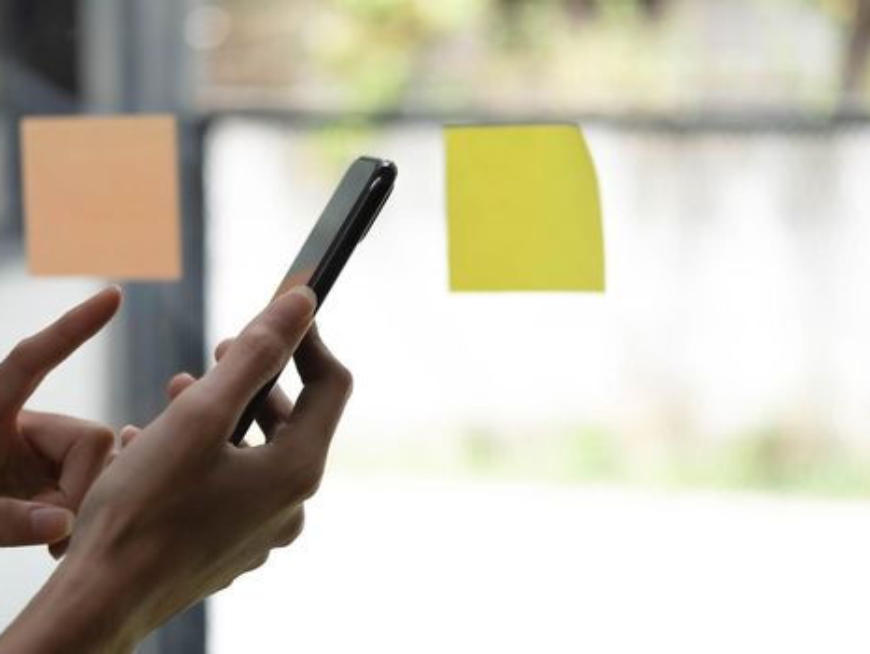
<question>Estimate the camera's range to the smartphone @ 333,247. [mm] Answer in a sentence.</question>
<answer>The smartphone @ 333,247 has a depth from the camera of 879 millimetres.</answer>
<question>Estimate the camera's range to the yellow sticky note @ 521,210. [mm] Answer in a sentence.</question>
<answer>The yellow sticky note @ 521,210 has a depth from the camera of 985 millimetres.</answer>
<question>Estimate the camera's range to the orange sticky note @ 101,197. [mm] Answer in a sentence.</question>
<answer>The orange sticky note @ 101,197 has a depth from the camera of 1086 millimetres.</answer>
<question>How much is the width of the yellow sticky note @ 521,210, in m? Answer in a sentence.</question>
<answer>To fit around the yellow sticky note @ 521,210, the fingers should spread 0.074 metres.</answer>
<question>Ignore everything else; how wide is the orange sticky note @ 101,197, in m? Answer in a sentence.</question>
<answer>Width-wise, the orange sticky note @ 101,197 comes in at 0.088 metres.</answer>
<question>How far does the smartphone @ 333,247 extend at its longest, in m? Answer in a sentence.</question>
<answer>From one end to the other, the smartphone @ 333,247 is roughly 0.128 metres.</answer>
